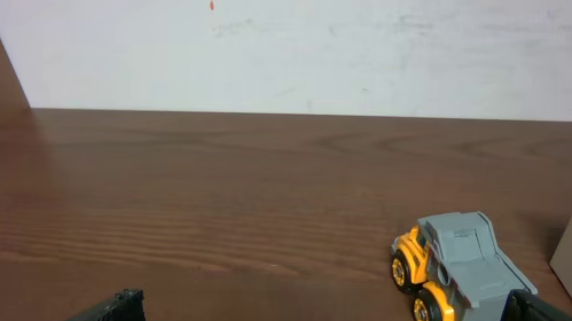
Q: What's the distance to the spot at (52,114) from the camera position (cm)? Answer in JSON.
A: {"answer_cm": 68.1}
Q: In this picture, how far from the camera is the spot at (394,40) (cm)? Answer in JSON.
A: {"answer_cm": 54.4}
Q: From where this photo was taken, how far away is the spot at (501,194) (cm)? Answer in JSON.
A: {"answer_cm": 40.2}
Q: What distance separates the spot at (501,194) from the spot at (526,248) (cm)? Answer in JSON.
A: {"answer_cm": 8.7}
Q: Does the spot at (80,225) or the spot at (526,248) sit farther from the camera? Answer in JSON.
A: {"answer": "spot at (80,225)"}
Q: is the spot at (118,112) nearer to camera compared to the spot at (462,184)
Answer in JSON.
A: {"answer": false}
